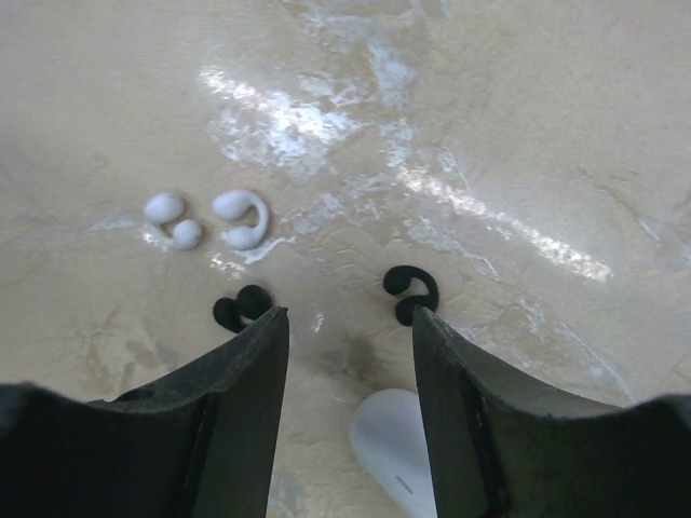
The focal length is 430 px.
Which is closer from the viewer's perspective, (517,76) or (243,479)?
(243,479)

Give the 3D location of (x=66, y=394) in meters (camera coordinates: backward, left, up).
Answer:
(-0.215, 0.147, -0.066)

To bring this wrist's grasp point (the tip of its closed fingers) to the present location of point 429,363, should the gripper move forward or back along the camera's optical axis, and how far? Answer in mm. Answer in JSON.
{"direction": "back", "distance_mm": 34}

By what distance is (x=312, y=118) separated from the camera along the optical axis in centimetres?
19.3

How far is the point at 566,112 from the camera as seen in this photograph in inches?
7.11

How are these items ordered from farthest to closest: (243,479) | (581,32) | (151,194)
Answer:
(151,194) → (581,32) → (243,479)

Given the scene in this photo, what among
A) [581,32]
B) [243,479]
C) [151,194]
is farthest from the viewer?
[151,194]

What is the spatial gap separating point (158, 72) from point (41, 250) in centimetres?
10.7

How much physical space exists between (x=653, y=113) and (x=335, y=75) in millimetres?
137

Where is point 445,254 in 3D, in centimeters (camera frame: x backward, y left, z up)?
(-19.0, -4.1, 0.5)

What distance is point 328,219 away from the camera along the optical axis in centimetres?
19.5

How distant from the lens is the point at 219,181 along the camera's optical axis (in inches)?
7.84

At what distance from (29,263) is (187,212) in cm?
8.9

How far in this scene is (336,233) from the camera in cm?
19.5

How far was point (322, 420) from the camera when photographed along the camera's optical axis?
0.201 m

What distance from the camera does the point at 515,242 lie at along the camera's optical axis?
7.33 inches

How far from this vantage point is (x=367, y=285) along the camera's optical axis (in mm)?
194

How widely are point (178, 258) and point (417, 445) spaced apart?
138mm

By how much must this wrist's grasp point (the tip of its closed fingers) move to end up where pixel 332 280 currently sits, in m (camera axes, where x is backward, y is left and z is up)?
(-0.047, 0.009, 0.011)

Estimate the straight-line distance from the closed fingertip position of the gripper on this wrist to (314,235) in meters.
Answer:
0.058

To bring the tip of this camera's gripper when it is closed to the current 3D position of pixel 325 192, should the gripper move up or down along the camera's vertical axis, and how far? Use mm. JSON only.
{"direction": "up", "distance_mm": 51}

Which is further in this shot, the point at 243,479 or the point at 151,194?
the point at 151,194

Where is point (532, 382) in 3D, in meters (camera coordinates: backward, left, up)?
(-0.081, -0.034, -0.022)

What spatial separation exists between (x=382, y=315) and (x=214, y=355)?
0.349 feet

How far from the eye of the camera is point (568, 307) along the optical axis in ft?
0.608

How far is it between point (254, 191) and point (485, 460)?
0.161 metres
